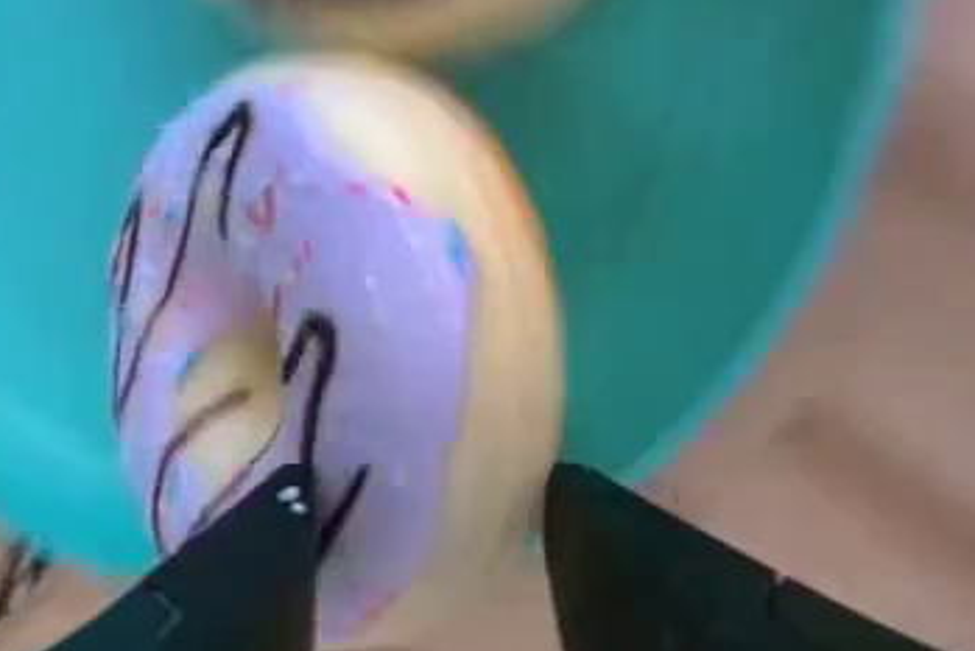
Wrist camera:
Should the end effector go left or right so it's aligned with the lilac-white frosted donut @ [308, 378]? Left.
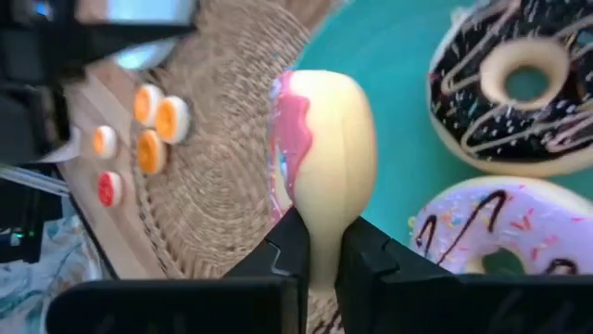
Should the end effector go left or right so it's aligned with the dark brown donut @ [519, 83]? Right.
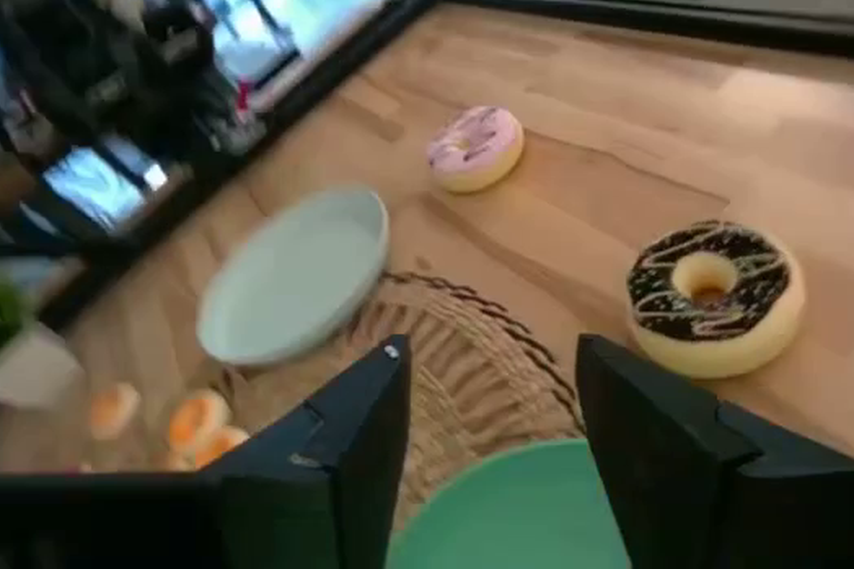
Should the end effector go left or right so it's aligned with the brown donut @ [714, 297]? Right.
